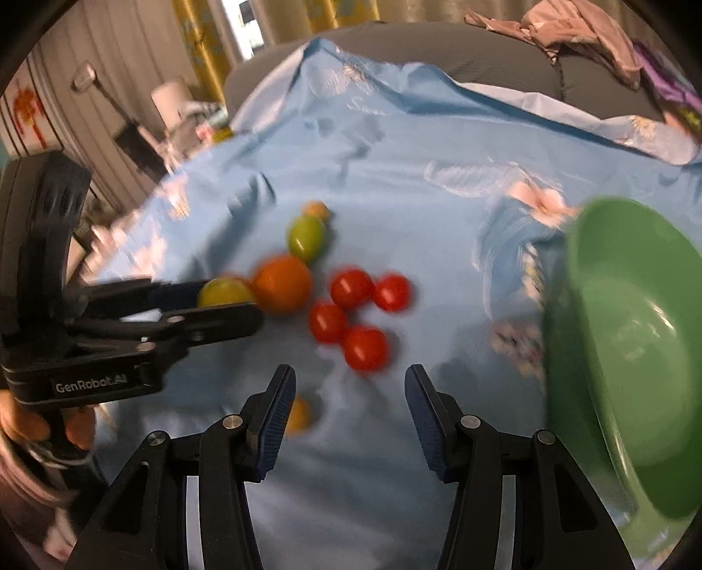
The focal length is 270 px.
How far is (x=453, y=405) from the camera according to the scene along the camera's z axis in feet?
0.276

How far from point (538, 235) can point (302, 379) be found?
0.625 ft

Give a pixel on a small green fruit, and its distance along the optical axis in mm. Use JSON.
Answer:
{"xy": [306, 236], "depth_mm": 215}

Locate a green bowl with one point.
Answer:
(635, 350)

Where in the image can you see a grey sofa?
(482,48)

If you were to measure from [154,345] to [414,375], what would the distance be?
104mm

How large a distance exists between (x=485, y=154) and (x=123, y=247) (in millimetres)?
582

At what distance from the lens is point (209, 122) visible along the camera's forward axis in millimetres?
561

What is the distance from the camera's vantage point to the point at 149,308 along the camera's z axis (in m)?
0.142

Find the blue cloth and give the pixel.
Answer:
(395, 153)

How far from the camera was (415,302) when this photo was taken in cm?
18.6

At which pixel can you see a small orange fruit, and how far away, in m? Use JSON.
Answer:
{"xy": [298, 415], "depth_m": 0.140}

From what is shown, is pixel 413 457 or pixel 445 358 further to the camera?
pixel 445 358

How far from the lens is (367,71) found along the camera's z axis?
344 mm

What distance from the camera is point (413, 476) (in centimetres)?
11.3

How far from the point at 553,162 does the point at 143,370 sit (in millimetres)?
431

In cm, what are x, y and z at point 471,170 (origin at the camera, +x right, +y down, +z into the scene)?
(11.5, -12.4, 21.6)

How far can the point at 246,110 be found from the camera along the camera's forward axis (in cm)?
48.0

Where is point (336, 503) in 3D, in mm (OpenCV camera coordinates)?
(-7, 103, 109)

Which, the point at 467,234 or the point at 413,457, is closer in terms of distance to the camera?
the point at 413,457

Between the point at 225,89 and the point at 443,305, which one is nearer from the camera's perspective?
the point at 443,305

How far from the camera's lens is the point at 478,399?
0.127 m
